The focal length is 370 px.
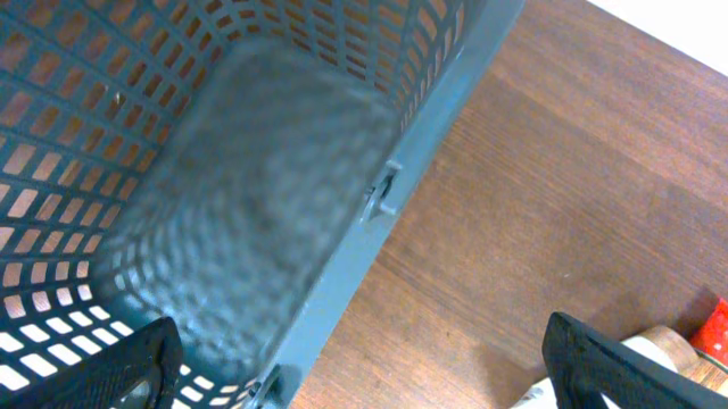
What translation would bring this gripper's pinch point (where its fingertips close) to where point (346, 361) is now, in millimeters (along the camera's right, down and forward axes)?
(-22, 145, 326)

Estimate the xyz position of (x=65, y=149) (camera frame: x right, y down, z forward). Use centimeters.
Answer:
(-25.0, -4.7, 30.4)

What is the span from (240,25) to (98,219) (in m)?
0.26

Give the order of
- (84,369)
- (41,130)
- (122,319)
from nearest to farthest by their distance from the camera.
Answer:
(84,369) < (41,130) < (122,319)

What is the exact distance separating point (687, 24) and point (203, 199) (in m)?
0.60

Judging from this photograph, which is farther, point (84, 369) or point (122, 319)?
point (122, 319)

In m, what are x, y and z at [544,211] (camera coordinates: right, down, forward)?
(0.210, 0.007, 0.434)

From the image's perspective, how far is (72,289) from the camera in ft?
1.23

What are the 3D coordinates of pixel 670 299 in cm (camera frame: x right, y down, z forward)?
(34.5, 10.6, 41.4)

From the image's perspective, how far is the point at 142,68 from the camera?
0.35m

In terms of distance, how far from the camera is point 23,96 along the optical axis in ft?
0.83

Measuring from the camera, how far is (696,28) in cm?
42.5

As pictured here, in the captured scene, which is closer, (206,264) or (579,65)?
(206,264)

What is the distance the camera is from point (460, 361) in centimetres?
41.6

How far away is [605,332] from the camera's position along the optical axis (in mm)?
413

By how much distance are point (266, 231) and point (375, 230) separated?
280mm

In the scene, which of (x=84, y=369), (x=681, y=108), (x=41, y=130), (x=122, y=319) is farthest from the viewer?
(x=681, y=108)

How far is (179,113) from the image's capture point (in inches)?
16.60

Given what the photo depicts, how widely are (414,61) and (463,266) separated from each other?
233mm

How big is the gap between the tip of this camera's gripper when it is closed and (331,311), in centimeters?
6.3

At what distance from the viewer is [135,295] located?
40.9cm

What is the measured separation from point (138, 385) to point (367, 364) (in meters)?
0.37

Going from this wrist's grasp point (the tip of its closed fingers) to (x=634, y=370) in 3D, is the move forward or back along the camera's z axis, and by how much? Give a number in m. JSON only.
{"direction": "back", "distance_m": 0.028}

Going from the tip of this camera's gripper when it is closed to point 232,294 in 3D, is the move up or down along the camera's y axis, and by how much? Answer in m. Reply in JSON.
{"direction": "down", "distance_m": 0.065}

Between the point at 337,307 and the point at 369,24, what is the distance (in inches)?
9.77

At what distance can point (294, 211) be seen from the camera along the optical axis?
0.41 meters

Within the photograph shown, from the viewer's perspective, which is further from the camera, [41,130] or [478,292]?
[478,292]
